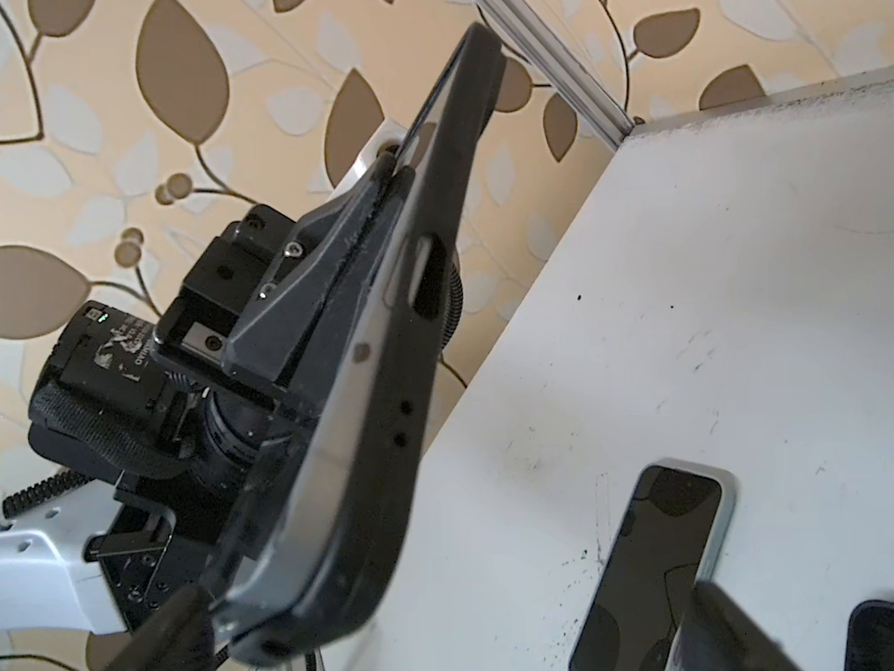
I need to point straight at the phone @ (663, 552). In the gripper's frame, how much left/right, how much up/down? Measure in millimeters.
right by 145 mm / down by 236 mm
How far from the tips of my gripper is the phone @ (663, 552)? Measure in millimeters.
347 mm
